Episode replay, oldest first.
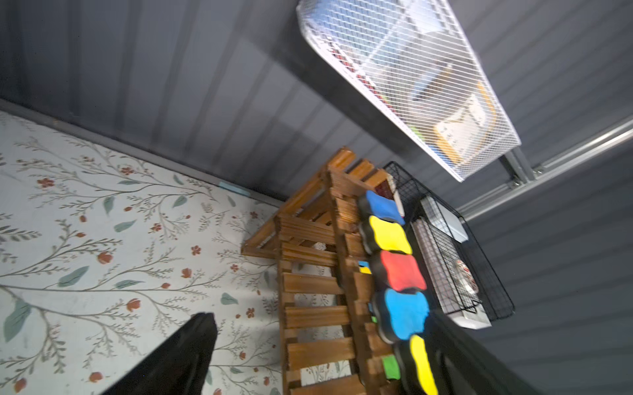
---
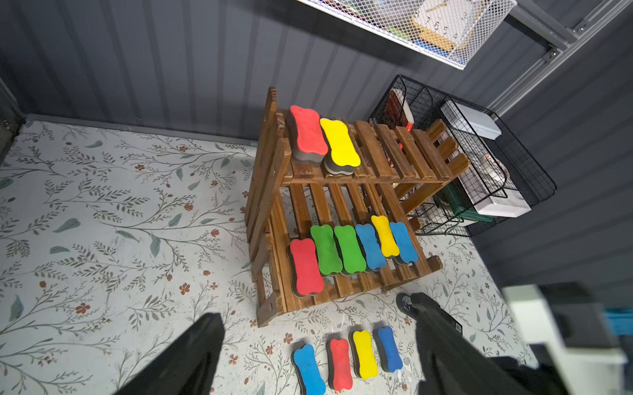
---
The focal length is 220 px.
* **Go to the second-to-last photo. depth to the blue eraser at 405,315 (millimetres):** 195
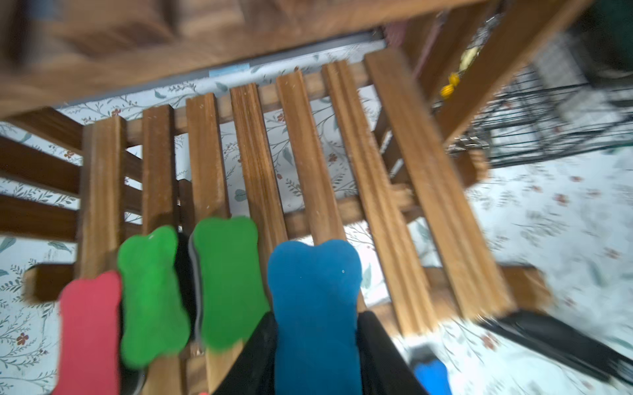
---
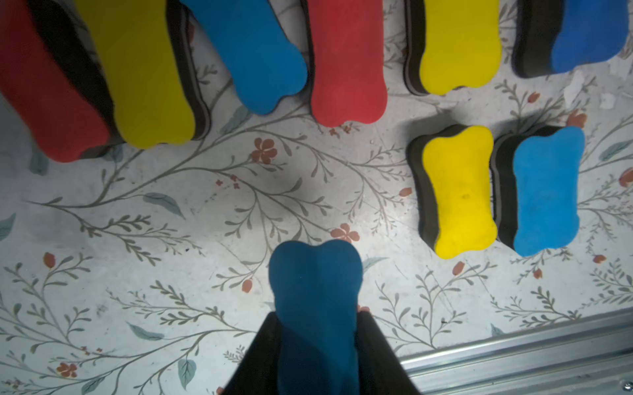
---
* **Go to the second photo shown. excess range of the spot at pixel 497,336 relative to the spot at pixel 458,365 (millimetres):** 499
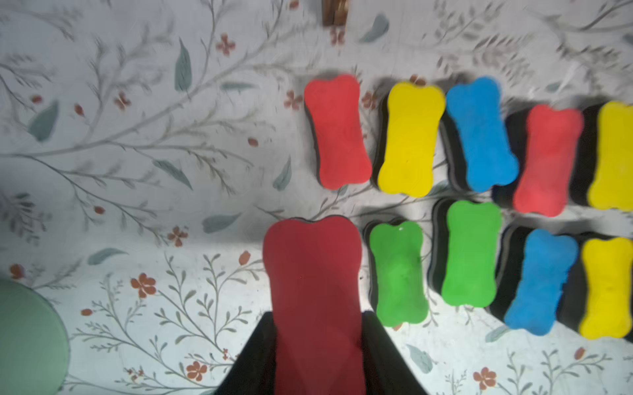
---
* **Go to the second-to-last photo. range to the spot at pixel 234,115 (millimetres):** 126
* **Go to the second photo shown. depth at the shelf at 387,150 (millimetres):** 330
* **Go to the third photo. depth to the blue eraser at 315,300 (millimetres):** 86
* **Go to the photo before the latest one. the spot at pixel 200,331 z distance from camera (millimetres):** 171
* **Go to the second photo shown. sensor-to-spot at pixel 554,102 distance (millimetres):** 602
